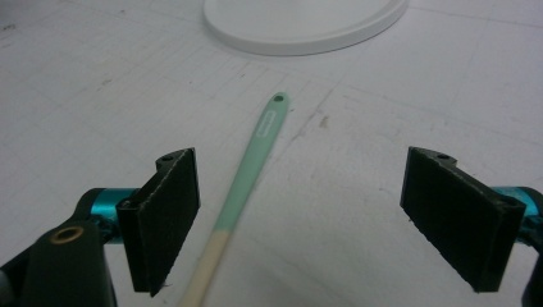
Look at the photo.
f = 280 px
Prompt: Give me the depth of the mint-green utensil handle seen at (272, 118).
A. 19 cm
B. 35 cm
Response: A

